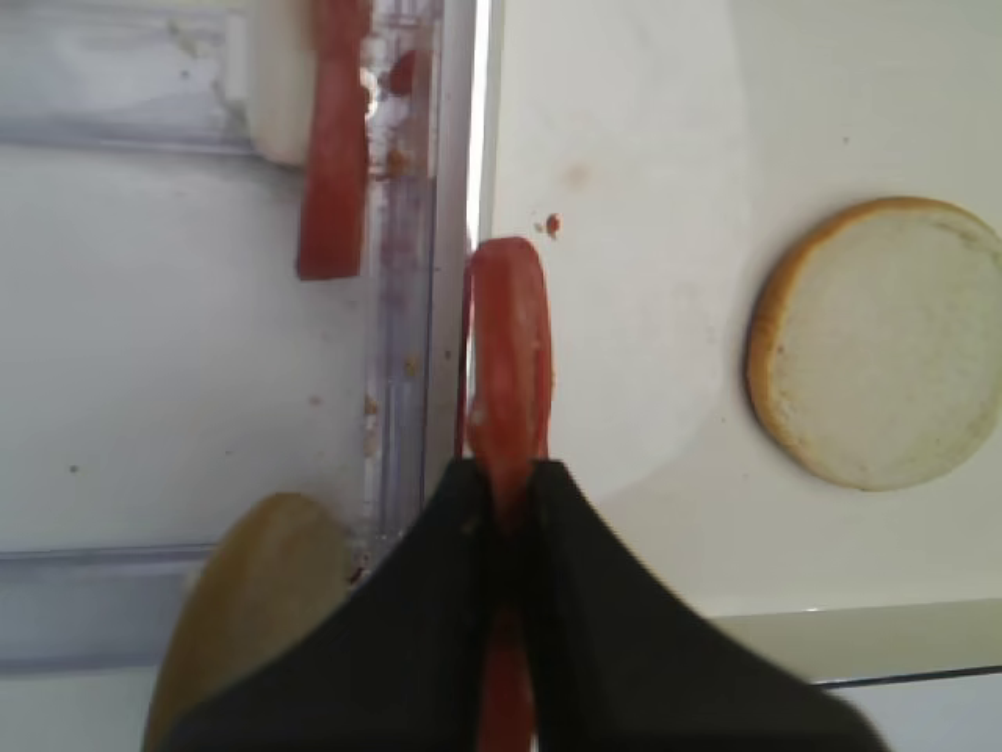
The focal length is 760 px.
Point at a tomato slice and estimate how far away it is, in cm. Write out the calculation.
Position in the image: (332, 231)
Edge pixels: (311, 138), (366, 142)
Size in the image = sqrt((366 - 311)^2 + (142 - 138)^2) = 55 px
Actual size ≈ 1.0 cm
Depth = focal length * actual size / size in the image = 760 * 1.0 / 55 = 13.8 cm
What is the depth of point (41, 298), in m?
0.194
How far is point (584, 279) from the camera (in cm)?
21.8
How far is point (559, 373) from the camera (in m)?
0.222
